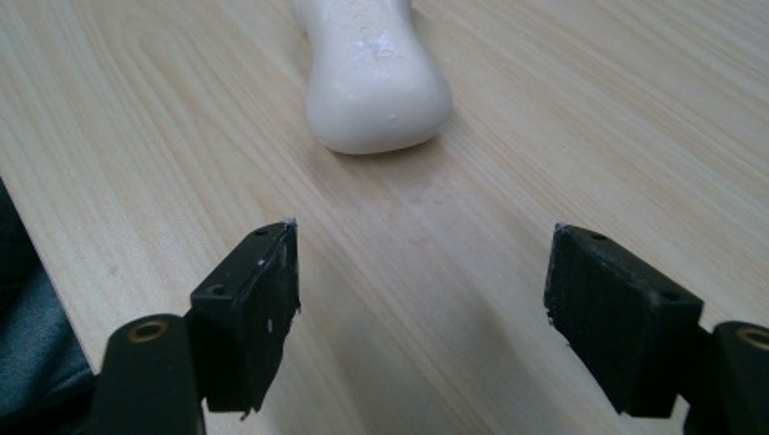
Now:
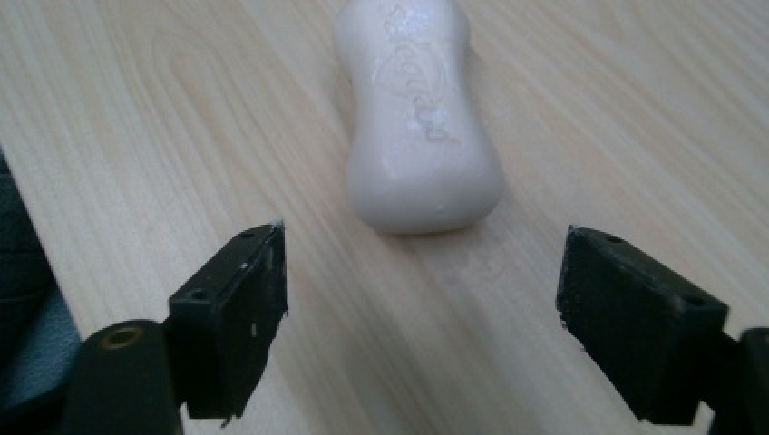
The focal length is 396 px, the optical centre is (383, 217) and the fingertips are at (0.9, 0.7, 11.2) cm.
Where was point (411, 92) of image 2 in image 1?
[358, 23]
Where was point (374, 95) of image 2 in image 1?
[326, 30]
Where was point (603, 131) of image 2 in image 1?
[545, 67]
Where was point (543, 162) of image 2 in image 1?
[492, 94]
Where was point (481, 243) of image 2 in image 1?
[440, 165]
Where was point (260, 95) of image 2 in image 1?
[225, 61]
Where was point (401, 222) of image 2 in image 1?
[358, 136]
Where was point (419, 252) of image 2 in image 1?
[381, 176]
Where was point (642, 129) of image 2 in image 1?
[581, 63]
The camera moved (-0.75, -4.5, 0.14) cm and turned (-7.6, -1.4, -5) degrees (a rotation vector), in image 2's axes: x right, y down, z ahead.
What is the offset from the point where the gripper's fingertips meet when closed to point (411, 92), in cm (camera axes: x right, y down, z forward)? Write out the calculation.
Match in image 1: (358, 23)
Lens distortion: small
With the camera's turn undone = (358, 23) rotated by (7.6, 1.4, 5) degrees = (387, -48)
Shift in y = -48 - 92 = -140 px
Pixels from centre = -48 - 217 = -265 px
Depth = (focal length × move down - pixels from centre × move ahead) / shift = (396 × (-4.5) - (-265) × 0.14) / (-140) = (-1782 - (-37.1)) / (-140) = -1744.9 / (-140) = 12.5 cm
Right of the camera = (x - centre x) × depth / focal length = (411 - 383) × 12.5 / 396 = 0.9 cm
Down from the camera = (y - centre y) × depth / focal length = (92 - 217) × 12.5 / 396 = -3.9 cm
From the fingertips = (right, down, depth) - fingertips = (0.9, -3.9, 12.5) - (0.9, 0.7, 11.2) = (0.0, -4.6, 1.3) cm
Would closing now pinch that exact spot? no
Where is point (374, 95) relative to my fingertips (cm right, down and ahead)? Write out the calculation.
Match in image 1: (326, 30)
Lens distortion: small
With the camera's turn undone = (326, 30) rotated by (7.6, 1.4, 5) degrees = (352, -43)
Shift in y = -43 - 95 = -138 px
Pixels from centre = -43 - 217 = -260 px
Depth = (focal length × move down - pixels from centre × move ahead) / shift = (396 × (-4.5) - (-260) × 0.14) / (-138) = (-1782 - (-36.4)) / (-138) = -1745.6 / (-138) = 12.6 cm
Right of the camera = (x - centre x) × depth / focal length = (374 - 383) × 12.6 / 396 = -0.3 cm
Down from the camera = (y - centre y) × depth / focal length = (95 - 217) × 12.6 / 396 = -3.9 cm
From the fingertips = (right, down, depth) - fingertips = (-0.3, -3.9, 12.6) - (0.9, 0.7, 11.2) = (-1.2, -4.6, 1.4) cm
Would closing now pinch that exact spot? no
